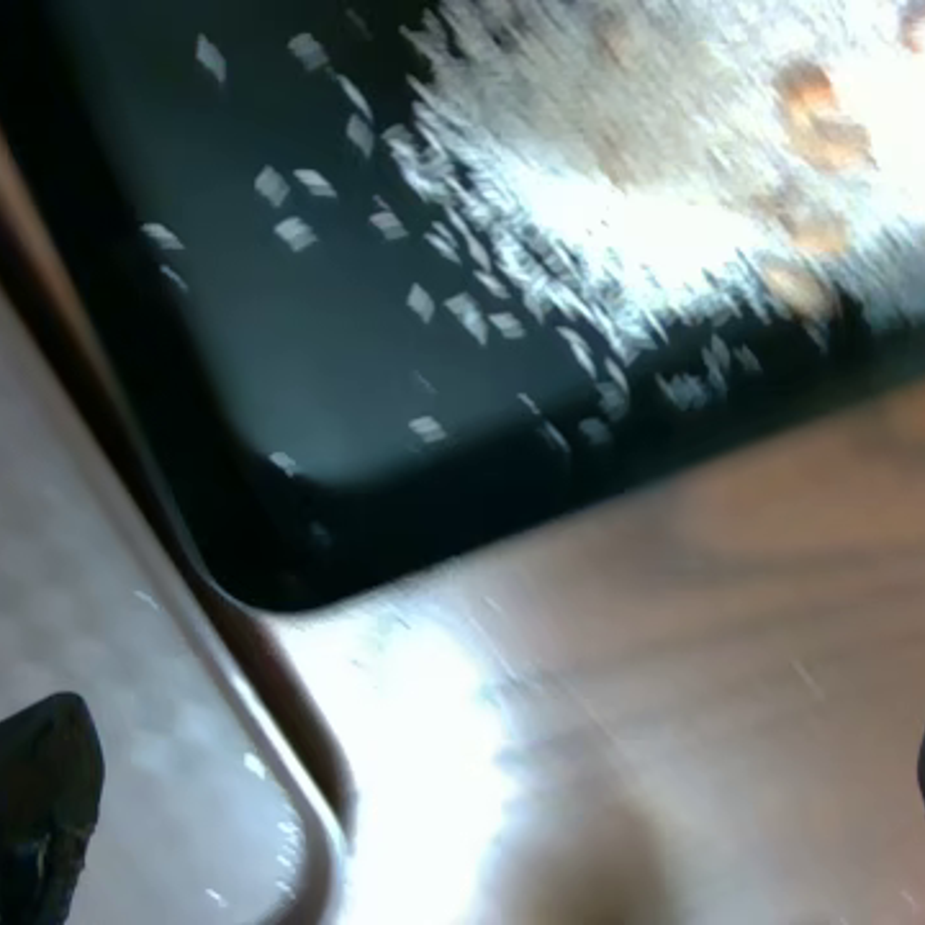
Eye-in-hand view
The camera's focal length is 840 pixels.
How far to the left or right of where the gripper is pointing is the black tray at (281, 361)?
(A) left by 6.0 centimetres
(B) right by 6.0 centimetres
A
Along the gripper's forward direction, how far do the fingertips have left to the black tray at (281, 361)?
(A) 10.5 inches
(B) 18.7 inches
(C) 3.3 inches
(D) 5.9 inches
D
